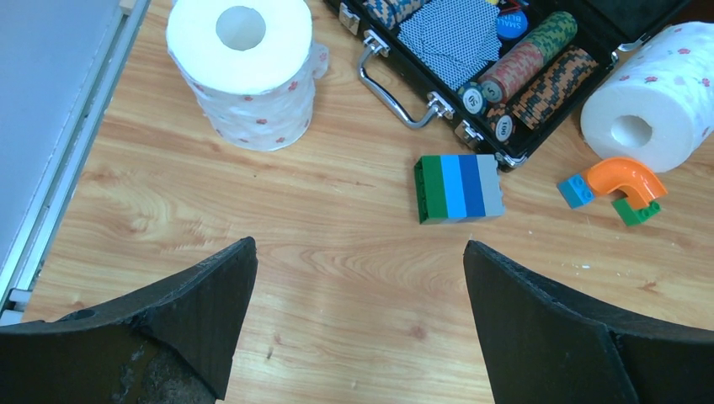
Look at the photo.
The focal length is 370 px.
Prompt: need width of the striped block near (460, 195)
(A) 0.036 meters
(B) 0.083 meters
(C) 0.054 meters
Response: (B)

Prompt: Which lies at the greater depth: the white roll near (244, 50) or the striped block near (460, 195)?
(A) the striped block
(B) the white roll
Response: (A)

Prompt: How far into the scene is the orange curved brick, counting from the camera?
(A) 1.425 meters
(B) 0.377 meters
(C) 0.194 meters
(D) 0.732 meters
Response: (B)

